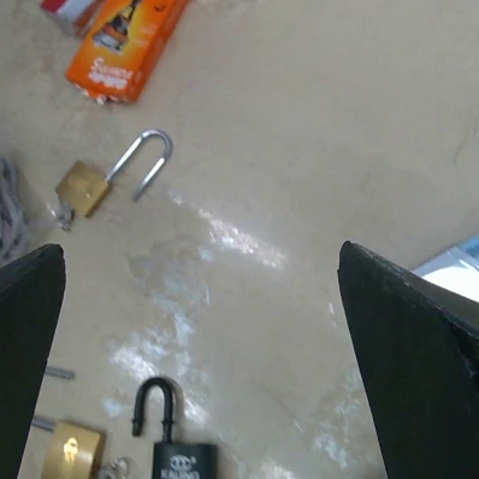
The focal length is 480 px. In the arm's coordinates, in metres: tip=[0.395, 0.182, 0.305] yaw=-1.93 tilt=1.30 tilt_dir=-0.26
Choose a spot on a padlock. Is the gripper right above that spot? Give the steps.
Padlock: pixel (175, 460)
Going straight down, the gripper lands at: (326, 344)
Error right in the image ≈ -0.127 m
Error up in the image ≈ -0.088 m
Image right, in the arm's axes = (cos(yaw), sin(yaw)) = (cos(-1.93), sin(-1.93)) = (-0.352, -0.936)
Image up, in the arm's axes = (-sin(yaw), cos(yaw)) = (0.936, -0.352)
Move = error right × image right + error up × image up = -0.127 × (-0.352, -0.936) + (-0.088) × (0.936, -0.352) = (-0.038, 0.150) m
Target = tip + move = (0.395, 0.182) + (-0.038, 0.150) = (0.357, 0.332) m
Length of the move = √((-0.038)² + 0.150²) = 0.155 m
Lined up (within 0.02 m)? 0.155 ≥ 0.02, so no
